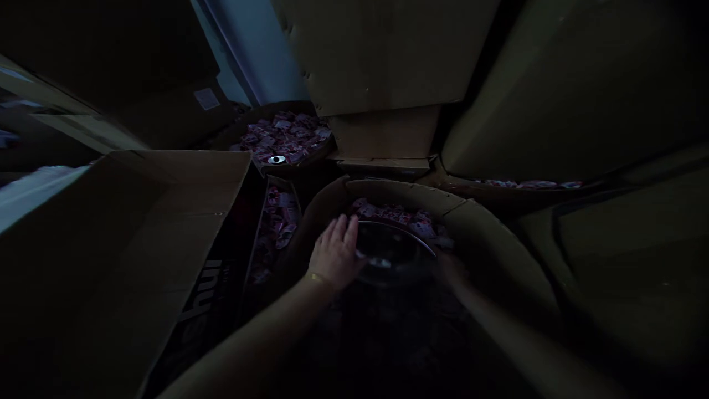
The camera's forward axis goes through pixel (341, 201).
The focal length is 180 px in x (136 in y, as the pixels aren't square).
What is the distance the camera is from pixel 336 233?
29.2 centimetres

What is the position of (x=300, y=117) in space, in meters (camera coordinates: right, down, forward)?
(-0.224, -0.602, 0.947)

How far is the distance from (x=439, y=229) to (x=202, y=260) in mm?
671

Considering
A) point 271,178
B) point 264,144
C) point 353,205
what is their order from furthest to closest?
point 264,144 → point 353,205 → point 271,178

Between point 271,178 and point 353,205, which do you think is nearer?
point 271,178

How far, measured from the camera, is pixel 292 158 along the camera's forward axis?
609 mm

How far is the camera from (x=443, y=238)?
2.010 feet

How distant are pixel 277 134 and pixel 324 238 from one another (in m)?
0.80

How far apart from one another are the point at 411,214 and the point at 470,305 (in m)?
0.40

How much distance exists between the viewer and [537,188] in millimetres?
474

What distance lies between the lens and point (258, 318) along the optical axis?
0.655 feet

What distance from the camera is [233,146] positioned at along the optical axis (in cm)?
78.5

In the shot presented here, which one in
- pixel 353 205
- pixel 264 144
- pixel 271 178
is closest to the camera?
pixel 271 178

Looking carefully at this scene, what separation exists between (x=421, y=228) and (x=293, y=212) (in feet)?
1.41

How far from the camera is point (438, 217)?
0.64 meters

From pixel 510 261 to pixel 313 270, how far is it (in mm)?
449

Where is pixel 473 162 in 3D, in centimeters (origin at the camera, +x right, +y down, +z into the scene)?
(42.2, -16.2, 56.2)

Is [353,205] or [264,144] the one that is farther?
[264,144]

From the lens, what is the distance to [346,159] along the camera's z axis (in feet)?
2.19

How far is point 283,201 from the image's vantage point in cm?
57.1

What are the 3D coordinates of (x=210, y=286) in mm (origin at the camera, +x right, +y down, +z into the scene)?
(-189, 164, 251)

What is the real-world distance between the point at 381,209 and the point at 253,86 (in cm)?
122.1
